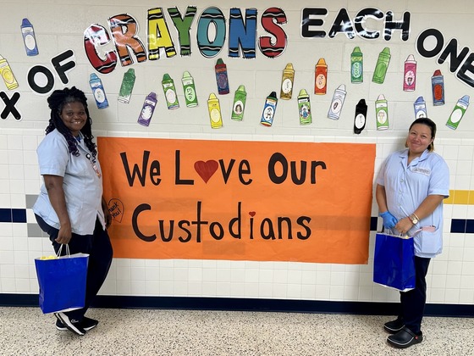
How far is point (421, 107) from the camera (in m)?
2.838
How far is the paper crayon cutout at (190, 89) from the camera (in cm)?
283.2
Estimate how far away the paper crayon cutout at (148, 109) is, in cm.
285.7
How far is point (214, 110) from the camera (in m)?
2.859
